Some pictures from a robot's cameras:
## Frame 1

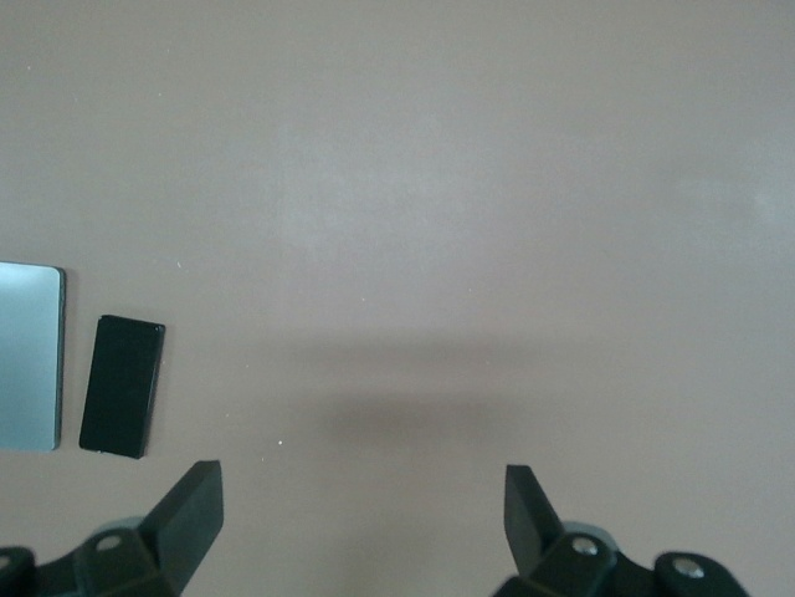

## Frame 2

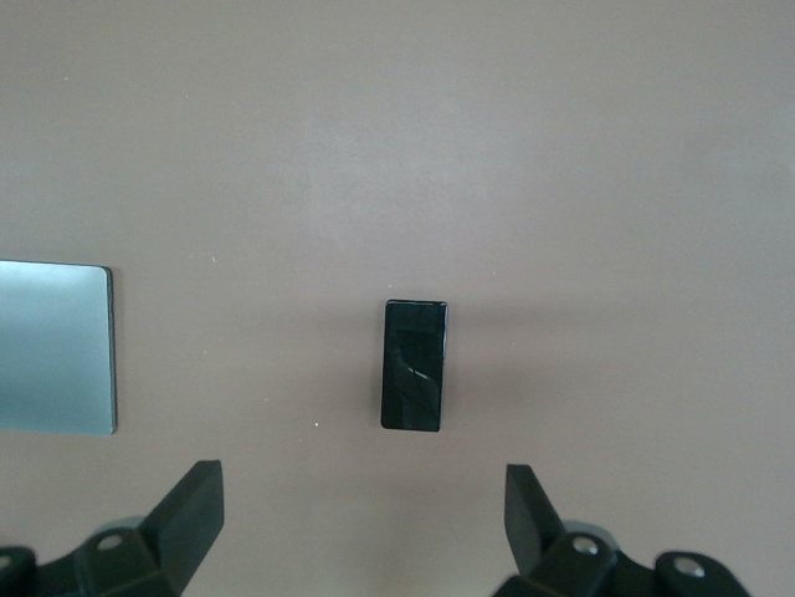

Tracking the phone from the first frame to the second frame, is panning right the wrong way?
no
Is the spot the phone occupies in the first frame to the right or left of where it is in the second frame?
left
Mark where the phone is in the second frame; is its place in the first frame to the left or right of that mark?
left
